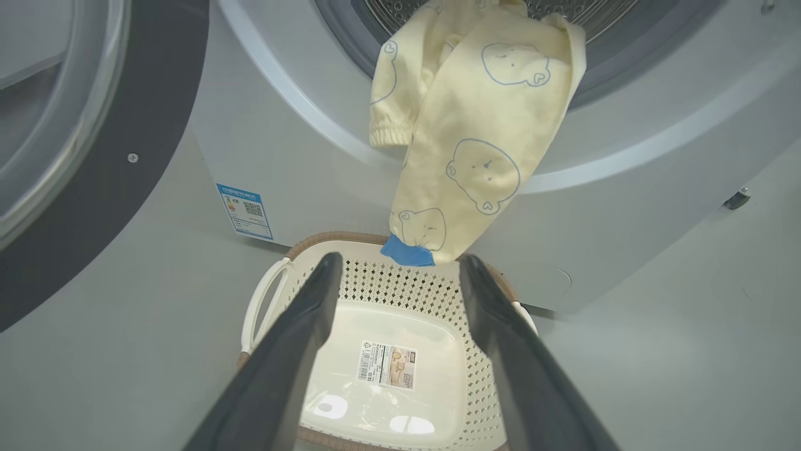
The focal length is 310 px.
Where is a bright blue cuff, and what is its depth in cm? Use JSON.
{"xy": [410, 255], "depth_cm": 37.5}
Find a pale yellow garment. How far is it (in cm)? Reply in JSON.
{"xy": [471, 99], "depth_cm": 26.8}
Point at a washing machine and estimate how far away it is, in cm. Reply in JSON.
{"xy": [683, 119], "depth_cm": 25.9}
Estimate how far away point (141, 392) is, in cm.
37.7
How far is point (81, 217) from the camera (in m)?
0.20
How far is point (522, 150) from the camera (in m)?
0.26
